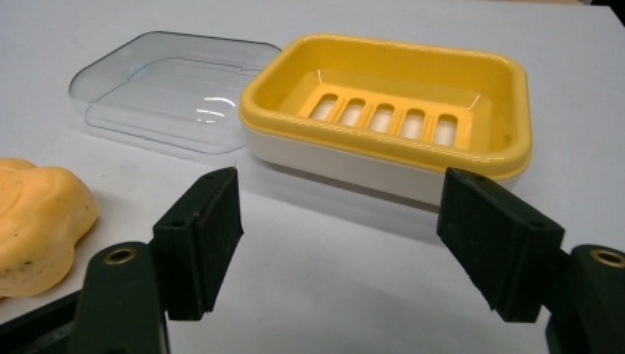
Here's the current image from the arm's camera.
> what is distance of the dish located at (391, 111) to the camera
0.190m.
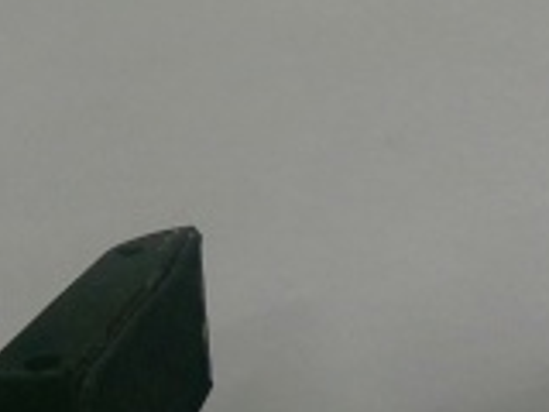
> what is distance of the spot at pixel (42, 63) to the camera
0.273m.
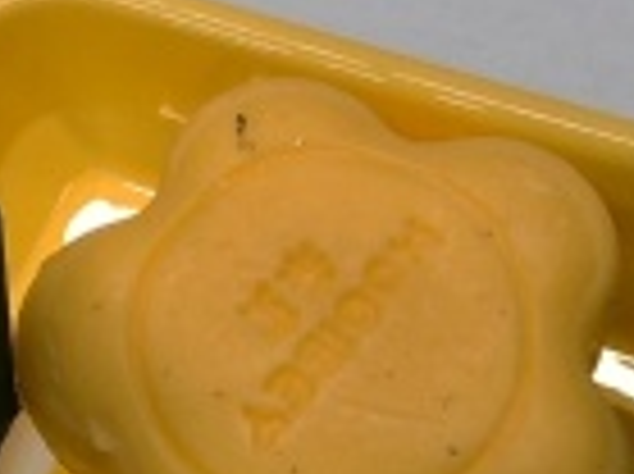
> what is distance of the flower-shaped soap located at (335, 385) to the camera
0.092m.
